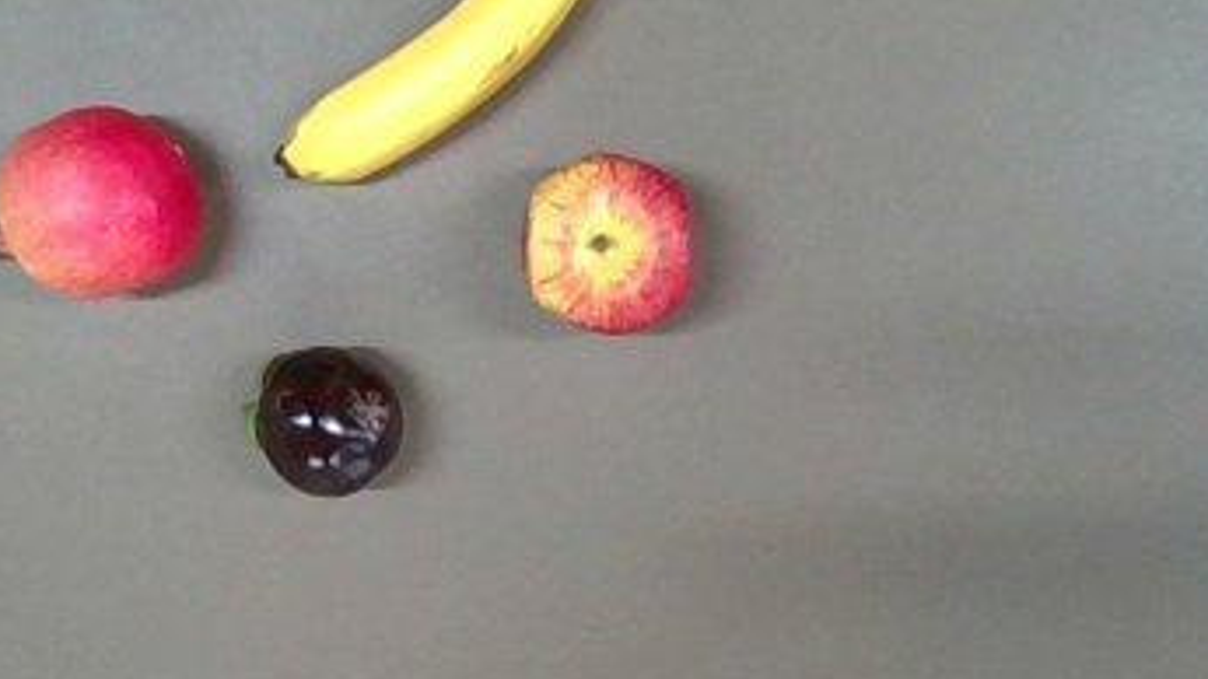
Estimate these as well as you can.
[request] Splitting the image with a vertical line between the banana and the plain red fruit at (99,204), is the plain red fruit at (99,204) in the right or left part?
A. right
B. left
[reply] B.
[request] Which side of the dark maroon fruit at (327,418), right or left from the camera's view, can a gripper come in from sideways with no risk of bumping the plain red fruit at (99,204)?
A. right
B. left
[reply] A.
[request] Which border of the frame, right or left, lies nearest the dark maroon fruit at (327,418)?
A. right
B. left
[reply] B.
